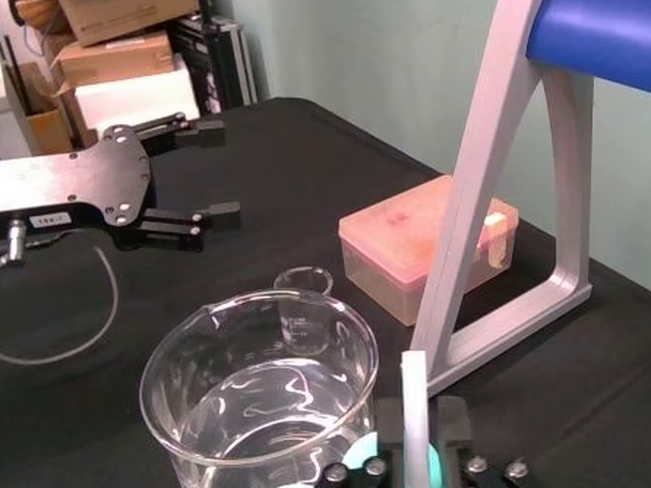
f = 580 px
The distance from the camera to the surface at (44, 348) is 44.3 centimetres.
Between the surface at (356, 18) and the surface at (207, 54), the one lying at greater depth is the surface at (207, 54).
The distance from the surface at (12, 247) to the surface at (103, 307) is 13.4 centimetres.
